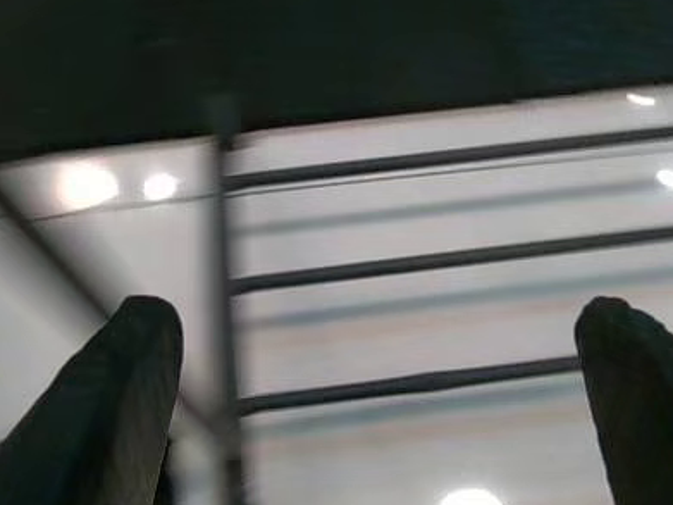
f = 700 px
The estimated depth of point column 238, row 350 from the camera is 58cm.
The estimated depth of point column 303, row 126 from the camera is 82cm.
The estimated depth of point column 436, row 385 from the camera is 59cm.
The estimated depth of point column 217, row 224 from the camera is 62cm.
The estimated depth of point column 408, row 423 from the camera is 68cm.
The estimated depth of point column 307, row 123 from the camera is 82cm.
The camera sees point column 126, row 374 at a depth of 8cm.
